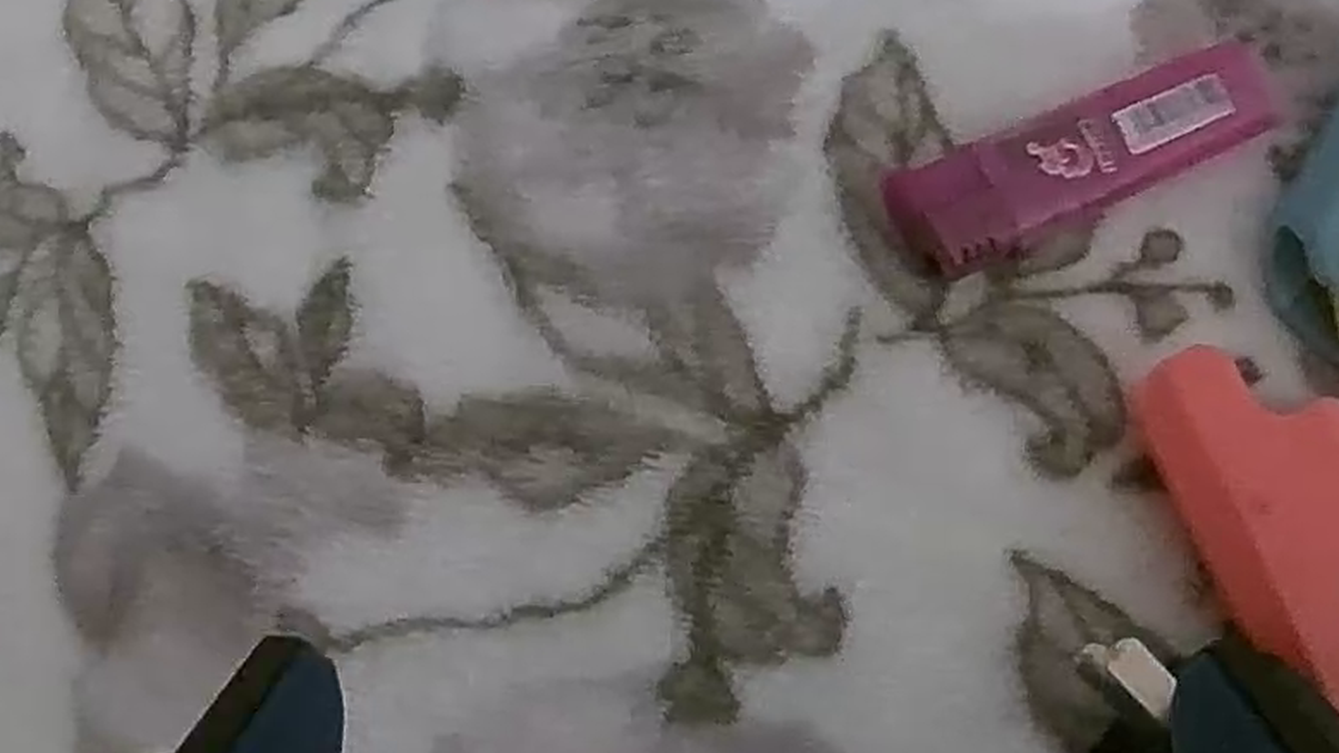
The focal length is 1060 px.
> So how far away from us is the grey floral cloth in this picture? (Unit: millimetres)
167
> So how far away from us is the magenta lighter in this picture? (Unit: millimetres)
166
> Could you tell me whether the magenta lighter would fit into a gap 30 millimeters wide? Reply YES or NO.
YES
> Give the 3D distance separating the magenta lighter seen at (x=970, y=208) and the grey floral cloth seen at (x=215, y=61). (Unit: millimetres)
134
